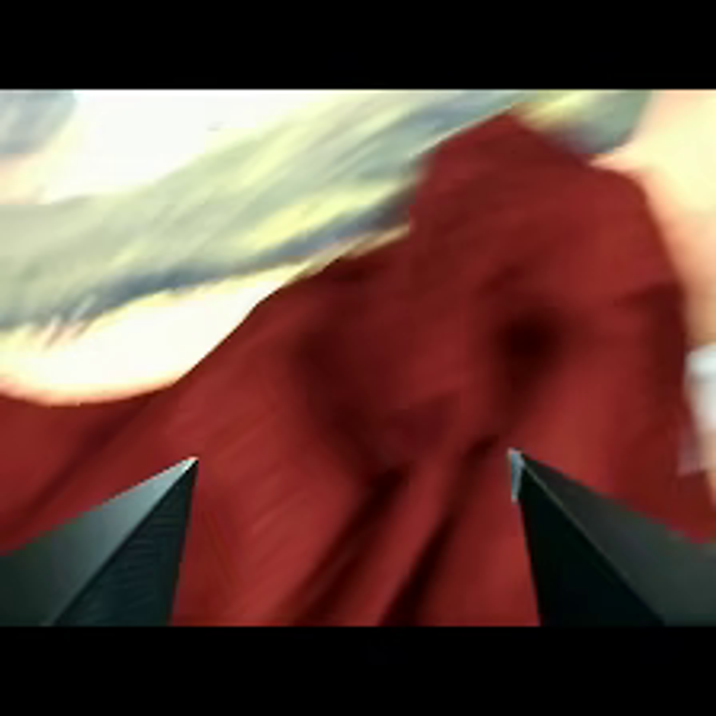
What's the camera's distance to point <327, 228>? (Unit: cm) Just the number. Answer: 35.9
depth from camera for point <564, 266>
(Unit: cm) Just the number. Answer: 36.4
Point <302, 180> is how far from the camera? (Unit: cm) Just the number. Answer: 36.1
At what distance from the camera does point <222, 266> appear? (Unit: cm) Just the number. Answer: 35.1
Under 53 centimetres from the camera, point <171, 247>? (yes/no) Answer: Yes
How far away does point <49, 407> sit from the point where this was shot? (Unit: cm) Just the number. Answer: 33.6
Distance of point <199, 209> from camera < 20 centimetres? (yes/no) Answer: No
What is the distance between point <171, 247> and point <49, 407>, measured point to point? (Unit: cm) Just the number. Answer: 8.9
